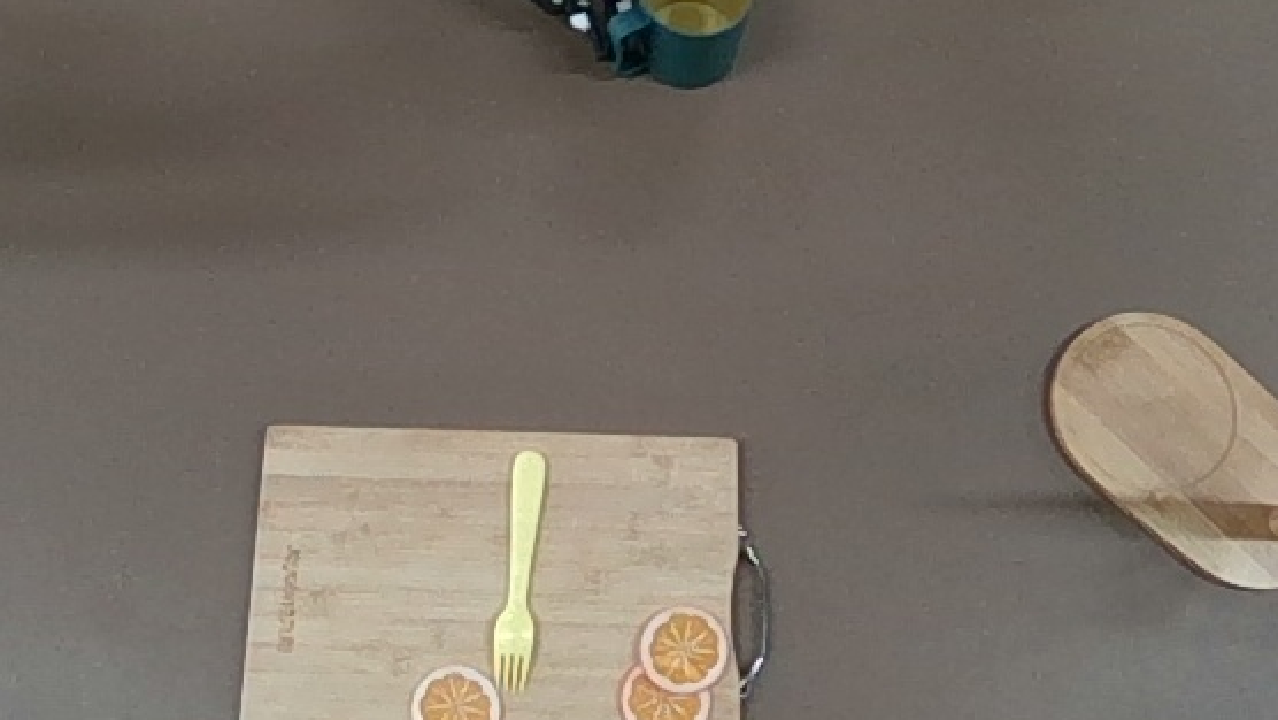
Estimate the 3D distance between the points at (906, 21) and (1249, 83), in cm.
26.3
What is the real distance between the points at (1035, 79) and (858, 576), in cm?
40.7
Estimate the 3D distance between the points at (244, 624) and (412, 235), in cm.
29.9
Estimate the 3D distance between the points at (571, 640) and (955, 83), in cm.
51.0
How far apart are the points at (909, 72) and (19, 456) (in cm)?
72.1
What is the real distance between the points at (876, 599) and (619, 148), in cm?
37.2
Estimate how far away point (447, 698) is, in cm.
99.1
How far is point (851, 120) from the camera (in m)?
1.15
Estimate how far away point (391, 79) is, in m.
1.17
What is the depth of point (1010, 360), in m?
1.09
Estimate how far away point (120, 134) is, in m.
1.17
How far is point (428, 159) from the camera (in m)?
1.15
